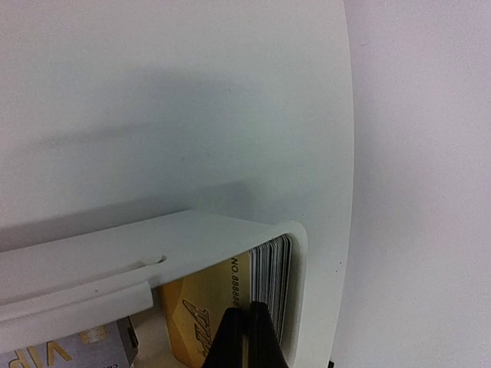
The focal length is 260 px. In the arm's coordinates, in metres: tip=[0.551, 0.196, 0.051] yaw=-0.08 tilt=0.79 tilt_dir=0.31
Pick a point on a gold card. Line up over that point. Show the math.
Gold card: at (201, 307)
Going straight down, the gripper lands at: (217, 305)
Error right in the picture ≈ -0.005 m
Error up in the picture ≈ -0.001 m
Picture right, in the arm's axes = (cos(yaw), sin(yaw)) = (cos(-0.08), sin(-0.08)) = (0.997, -0.080)
Picture up, in the arm's axes = (-sin(yaw), cos(yaw)) = (0.080, 0.997)
Move = error right × picture right + error up × picture up = -0.005 × (0.997, -0.080) + (-0.001) × (0.080, 0.997) = (-0.005, -0.001) m
Goal = tip + move = (0.551, 0.196) + (-0.005, -0.001) = (0.546, 0.195) m
Length of the move = √((-0.005)² + (-0.001)²) = 0.005 m
Lined up to begin with (within 0.02 m)? 0.005 < 0.02, so yes
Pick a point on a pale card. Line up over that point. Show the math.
Pale card: at (69, 355)
Going straight down, the gripper lands at: (217, 305)
Error right in the picture ≈ -0.064 m
Error up in the picture ≈ -0.008 m
Picture right, in the arm's axes = (cos(yaw), sin(yaw)) = (cos(-0.08), sin(-0.08)) = (0.997, -0.080)
Picture up, in the arm's axes = (-sin(yaw), cos(yaw)) = (0.080, 0.997)
Move = error right × picture right + error up × picture up = -0.064 × (0.997, -0.080) + (-0.008) × (0.080, 0.997) = (-0.064, -0.003) m
Goal = tip + move = (0.551, 0.196) + (-0.064, -0.003) = (0.487, 0.193) m
Length of the move = √((-0.064)² + (-0.003)²) = 0.064 m
Lined up to begin with (within 0.02 m)? 0.064 ≥ 0.02, so no
